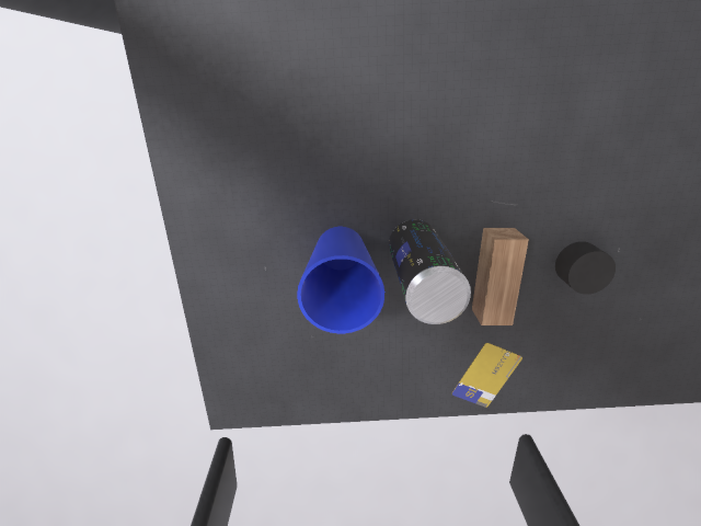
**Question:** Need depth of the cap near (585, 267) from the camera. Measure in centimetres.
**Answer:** 45.2 cm.

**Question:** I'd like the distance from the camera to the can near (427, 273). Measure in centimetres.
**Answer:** 33.8 cm.

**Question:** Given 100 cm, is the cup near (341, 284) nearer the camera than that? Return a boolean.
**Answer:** True

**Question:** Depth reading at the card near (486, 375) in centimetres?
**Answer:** 54.0 cm.

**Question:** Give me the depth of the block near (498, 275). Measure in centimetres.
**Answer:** 44.5 cm.

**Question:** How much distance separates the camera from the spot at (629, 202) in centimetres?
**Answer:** 45.8 cm.

